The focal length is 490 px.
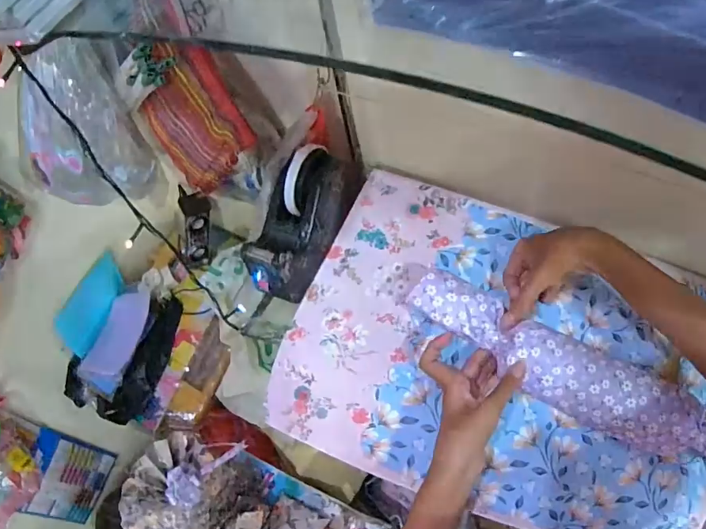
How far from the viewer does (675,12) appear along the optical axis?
88mm

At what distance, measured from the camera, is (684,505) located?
374 mm

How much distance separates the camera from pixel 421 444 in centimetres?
46.9

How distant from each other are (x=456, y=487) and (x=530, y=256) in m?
0.241

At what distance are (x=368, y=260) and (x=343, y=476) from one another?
636 mm

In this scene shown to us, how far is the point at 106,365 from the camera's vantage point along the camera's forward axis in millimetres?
1002

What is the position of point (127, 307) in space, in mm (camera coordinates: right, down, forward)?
(-539, 98, 1064)

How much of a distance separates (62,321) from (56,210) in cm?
29.3

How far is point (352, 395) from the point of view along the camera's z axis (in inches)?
19.67

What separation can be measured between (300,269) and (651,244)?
0.406m

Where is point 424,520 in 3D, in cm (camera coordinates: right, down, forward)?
(5.2, 21.3, 36.1)

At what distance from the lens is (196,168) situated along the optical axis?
0.583 metres

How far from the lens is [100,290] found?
1064 mm

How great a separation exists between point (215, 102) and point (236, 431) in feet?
2.633

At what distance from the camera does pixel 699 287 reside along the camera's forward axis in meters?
0.469

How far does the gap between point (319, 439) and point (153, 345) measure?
65.1 cm

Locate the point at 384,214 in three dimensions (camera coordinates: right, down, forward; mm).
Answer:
(38, -60, 590)

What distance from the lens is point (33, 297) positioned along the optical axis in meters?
0.840
